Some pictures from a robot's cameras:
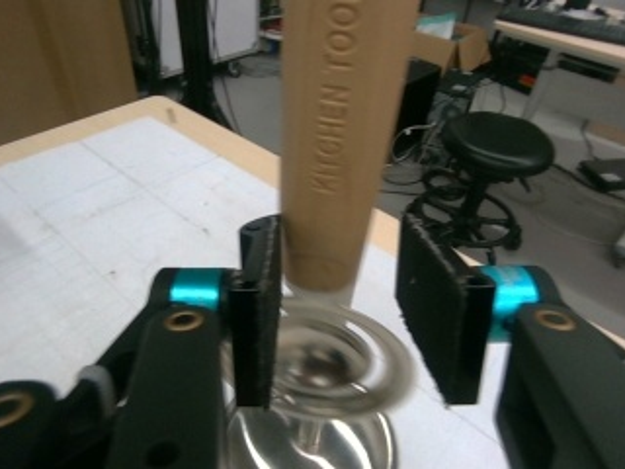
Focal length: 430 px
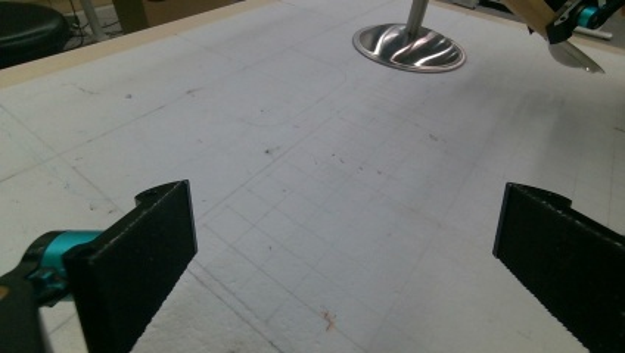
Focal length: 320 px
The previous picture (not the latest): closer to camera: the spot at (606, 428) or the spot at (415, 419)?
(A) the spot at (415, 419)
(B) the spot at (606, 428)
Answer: B
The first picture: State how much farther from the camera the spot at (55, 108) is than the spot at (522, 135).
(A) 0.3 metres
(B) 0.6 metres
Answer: B
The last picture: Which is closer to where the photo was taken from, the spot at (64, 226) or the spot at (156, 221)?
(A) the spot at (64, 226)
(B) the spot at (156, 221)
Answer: B
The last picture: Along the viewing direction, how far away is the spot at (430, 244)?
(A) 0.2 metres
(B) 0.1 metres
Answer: A
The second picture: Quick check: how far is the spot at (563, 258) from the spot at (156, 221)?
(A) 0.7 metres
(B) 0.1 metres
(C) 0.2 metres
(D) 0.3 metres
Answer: B
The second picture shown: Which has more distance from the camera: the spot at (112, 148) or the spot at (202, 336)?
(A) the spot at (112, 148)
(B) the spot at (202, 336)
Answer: A
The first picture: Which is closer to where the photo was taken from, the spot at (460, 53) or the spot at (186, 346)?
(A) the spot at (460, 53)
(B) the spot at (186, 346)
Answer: B
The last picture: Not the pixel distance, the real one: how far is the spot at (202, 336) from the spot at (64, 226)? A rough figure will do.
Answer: 0.1 metres.
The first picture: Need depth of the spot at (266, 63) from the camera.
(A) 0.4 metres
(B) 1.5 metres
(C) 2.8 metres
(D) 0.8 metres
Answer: C
